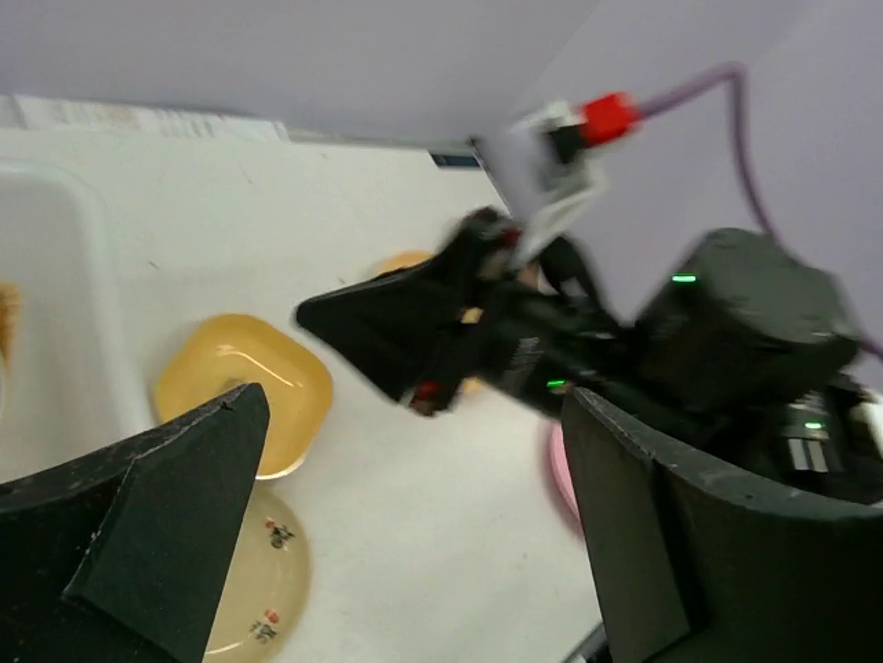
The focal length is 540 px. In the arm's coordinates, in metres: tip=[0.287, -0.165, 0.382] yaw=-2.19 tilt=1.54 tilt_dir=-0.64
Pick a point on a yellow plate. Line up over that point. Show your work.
Yellow plate: at (231, 351)
Where the gripper would land: (159, 609)
Gap right in the image ≈ -0.002 m
Gap up in the image ≈ 0.226 m
Image right, in the arm's axes = (cos(yaw), sin(yaw)) = (cos(-2.19), sin(-2.19)) = (-0.580, -0.814)
Image up, in the arm's axes = (-sin(yaw), cos(yaw)) = (0.814, -0.580)
Move = gap right · image right + gap up · image up = -0.002 · (-0.580, -0.814) + 0.226 · (0.814, -0.580) = (0.185, -0.129) m
Goal = tip + move = (0.287, -0.165) + (0.185, -0.129) = (0.472, -0.294) m
Length of the move = √(0.185² + (-0.129)²) = 0.226 m
Lined up already (within 0.02 m)? 0.226 ≥ 0.02, so no
